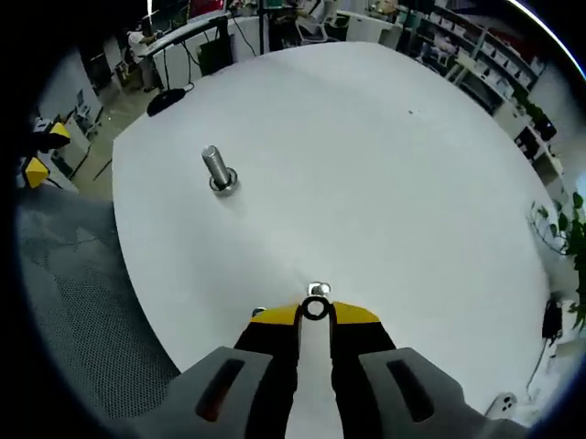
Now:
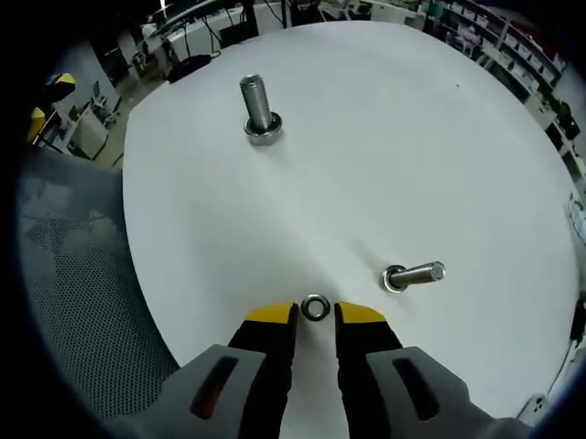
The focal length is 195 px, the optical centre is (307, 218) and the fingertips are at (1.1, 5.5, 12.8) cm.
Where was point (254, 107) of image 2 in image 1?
[214, 170]
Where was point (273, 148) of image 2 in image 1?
[231, 198]
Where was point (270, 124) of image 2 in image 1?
[228, 180]
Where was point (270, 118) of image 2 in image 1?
[228, 176]
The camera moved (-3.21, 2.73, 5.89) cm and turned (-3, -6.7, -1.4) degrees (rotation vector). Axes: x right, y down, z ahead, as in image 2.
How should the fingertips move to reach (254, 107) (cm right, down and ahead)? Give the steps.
Match in image 1: (214, 170)
Lens distortion: too large to triangulate
Estimated depth: about 13.7 cm
Right of the camera: about -4.4 cm
Down from the camera: about -9.2 cm
From the fingertips = (right, down, depth) - fingertips = (-4.4, -9.2, 13.7) - (1.1, 5.5, 12.8) = (-5.5, -14.7, 0.9) cm
Is that point where the fingertips would close? no
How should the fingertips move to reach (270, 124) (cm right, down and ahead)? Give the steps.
Match in image 1: (228, 180)
Lens distortion: too large to triangulate
Estimated depth: about 16.1 cm
Right of the camera: about -3.4 cm
Down from the camera: about -8.6 cm
From the fingertips = (right, down, depth) - fingertips = (-3.4, -8.6, 16.1) - (1.1, 5.5, 12.8) = (-4.5, -14.1, 3.3) cm
Is that point where the fingertips would close? no
